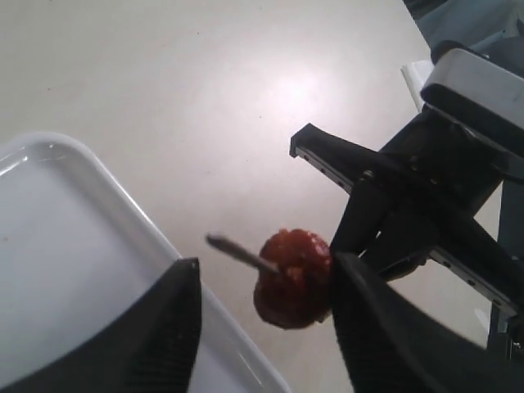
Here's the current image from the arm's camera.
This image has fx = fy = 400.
* **the white tray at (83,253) left or right of hand:** left
* **the white tray distance from lens:** 23.1 centimetres
